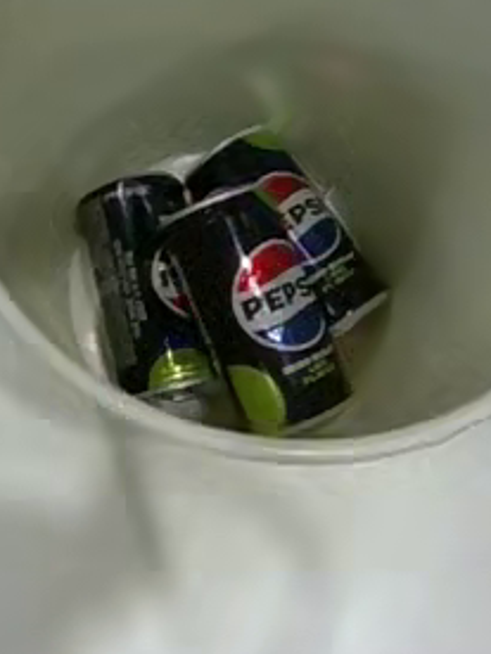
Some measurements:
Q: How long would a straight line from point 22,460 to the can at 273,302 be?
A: 157 millimeters
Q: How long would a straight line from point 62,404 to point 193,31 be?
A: 191 millimeters
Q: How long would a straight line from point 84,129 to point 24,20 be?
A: 102 millimeters
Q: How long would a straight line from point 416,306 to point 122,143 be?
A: 159 millimeters
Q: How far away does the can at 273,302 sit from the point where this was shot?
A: 387 millimeters
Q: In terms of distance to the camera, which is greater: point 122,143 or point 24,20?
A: point 122,143
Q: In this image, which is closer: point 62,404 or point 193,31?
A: point 193,31
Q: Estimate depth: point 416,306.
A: 421 millimeters
